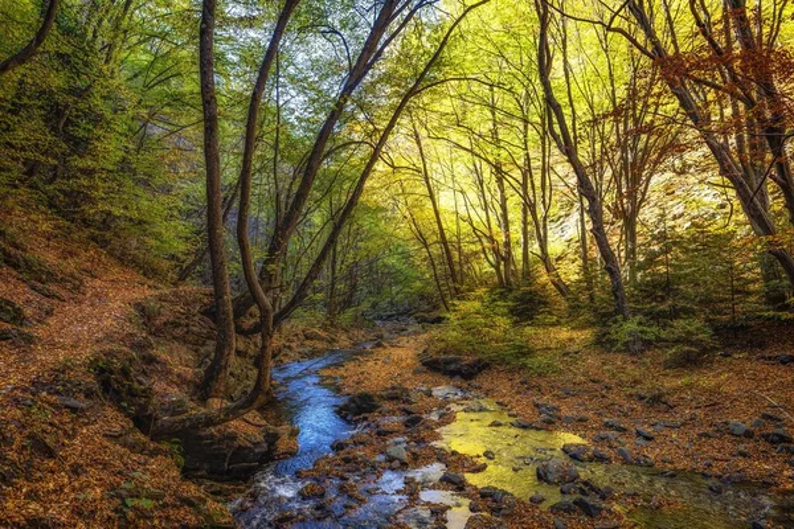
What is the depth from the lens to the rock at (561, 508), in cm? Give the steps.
Edge pixels: (549, 507), (576, 507)
Physical size across the line of sight ≈ 31.5 cm
Apparent size = 576 - 549 = 27 px
Focal length ≈ 400 px
Distance from the camera = focal length × physical size / apparent size = 400 × 31.5 / 27 = 466.7 cm
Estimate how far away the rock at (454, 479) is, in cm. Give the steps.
Edge pixels: (441, 475), (465, 485)
Physical size across the line of sight ≈ 37.3 cm
Apparent size = √((465 - 441)² + (485 - 475)²) = 26 px
Distance from the camera = focal length × physical size / apparent size = 400 × 37.3 / 26 = 573.8 cm
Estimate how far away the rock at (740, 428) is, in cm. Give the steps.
Edge pixels: (727, 426), (753, 432)
Physical size across the line of sight ≈ 42.3 cm
Apparent size = √((753 - 727)² + (432 - 426)²) = 27 px
Distance from the camera = focal length × physical size / apparent size = 400 × 42.3 / 27 = 626.7 cm
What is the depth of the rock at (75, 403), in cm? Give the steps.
Edge pixels: (58, 398), (87, 407)
Physical size across the line of sight ≈ 37.1 cm
Apparent size = √((87 - 58)² + (407 - 398)²) = 30 px
Distance from the camera = focal length × physical size / apparent size = 400 × 37.1 / 30 = 494.7 cm
